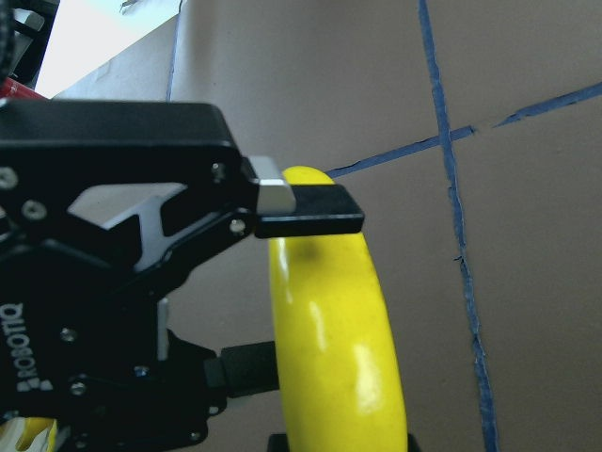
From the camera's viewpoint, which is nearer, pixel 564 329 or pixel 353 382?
pixel 353 382

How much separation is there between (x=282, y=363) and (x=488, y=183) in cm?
27.8

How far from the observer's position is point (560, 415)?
0.28 m

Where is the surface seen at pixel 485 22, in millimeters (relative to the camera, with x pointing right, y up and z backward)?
(169, 186, -400)

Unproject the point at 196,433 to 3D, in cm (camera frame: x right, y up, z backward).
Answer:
(-4.0, -8.0, -16.6)

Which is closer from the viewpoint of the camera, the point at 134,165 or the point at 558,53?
the point at 134,165

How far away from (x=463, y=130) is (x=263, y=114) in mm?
249

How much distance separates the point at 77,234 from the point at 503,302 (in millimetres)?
294

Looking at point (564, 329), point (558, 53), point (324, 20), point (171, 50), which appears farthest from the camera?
point (171, 50)

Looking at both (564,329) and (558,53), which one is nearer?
(564,329)

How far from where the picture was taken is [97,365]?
0.14m

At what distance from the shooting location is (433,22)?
1.422 ft

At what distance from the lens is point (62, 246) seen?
0.373ft

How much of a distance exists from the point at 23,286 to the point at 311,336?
80 mm

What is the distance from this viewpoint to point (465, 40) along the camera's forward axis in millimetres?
407

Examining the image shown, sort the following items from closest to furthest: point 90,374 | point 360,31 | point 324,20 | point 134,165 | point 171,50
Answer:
1. point 134,165
2. point 90,374
3. point 360,31
4. point 324,20
5. point 171,50

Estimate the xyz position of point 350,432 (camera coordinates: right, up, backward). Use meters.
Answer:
(0.013, -0.056, -0.117)

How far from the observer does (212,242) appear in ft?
0.42

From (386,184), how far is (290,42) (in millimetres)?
257

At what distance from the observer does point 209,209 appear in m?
0.13

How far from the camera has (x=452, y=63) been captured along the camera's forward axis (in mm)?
406

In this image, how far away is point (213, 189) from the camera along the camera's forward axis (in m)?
0.12
